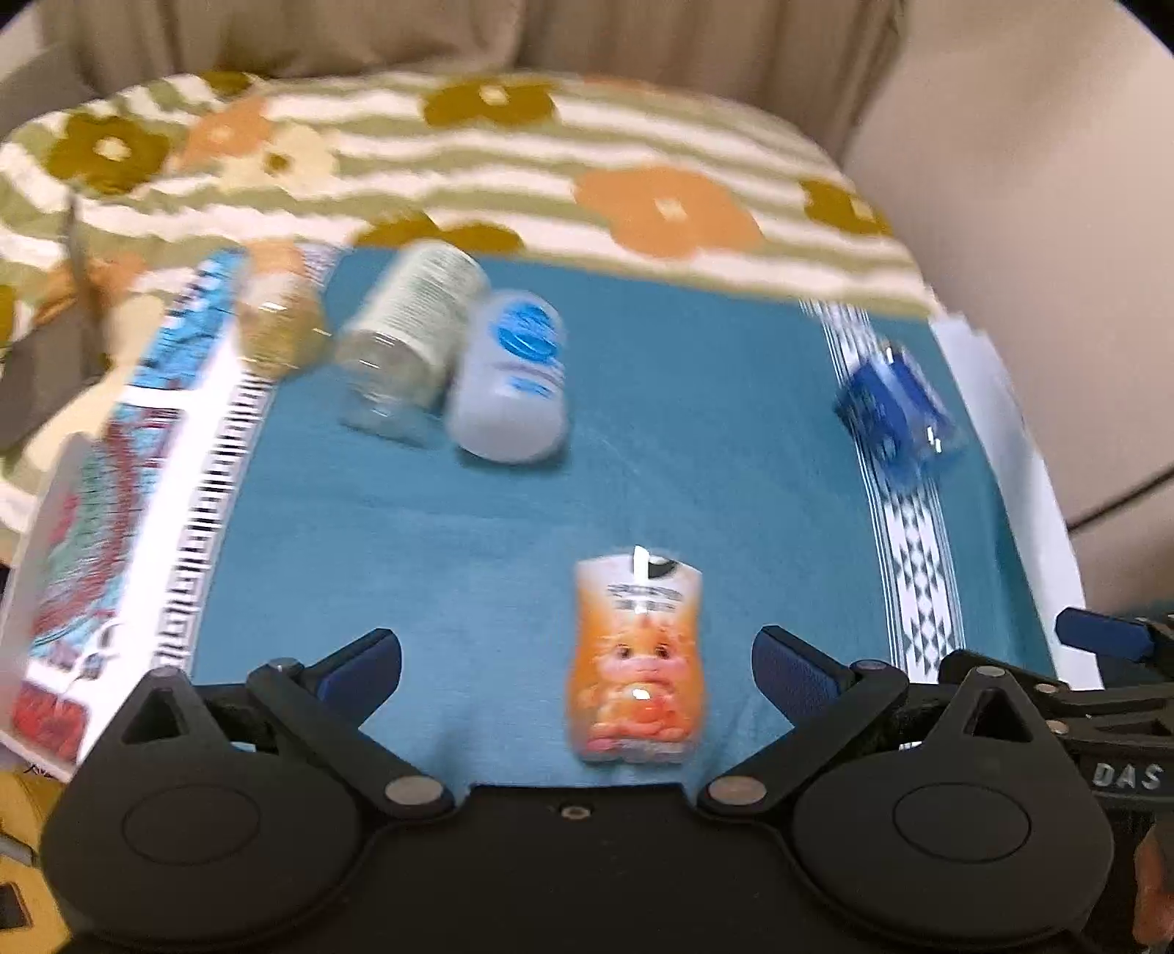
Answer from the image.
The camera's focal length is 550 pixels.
**depth of the teal cloth
(a) 32.3 centimetres
(b) 58.4 centimetres**
a

**depth of the flowered bedspread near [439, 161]
(a) 260.6 centimetres
(b) 139.2 centimetres
(c) 74.3 centimetres
(d) 488.0 centimetres**
c

**depth of the white bottle near [513, 382]
(a) 13.5 centimetres
(b) 89.9 centimetres
(c) 47.7 centimetres
(d) 25.4 centimetres**
d

**depth of the blue bottle near [894, 404]
(a) 30.0 centimetres
(b) 18.7 centimetres**
a

**depth of the small amber bottle near [279, 315]
(a) 27.3 centimetres
(b) 16.4 centimetres**
a

**depth of the cartoon dragon label
(a) 9.7 centimetres
(b) 20.5 centimetres**
b

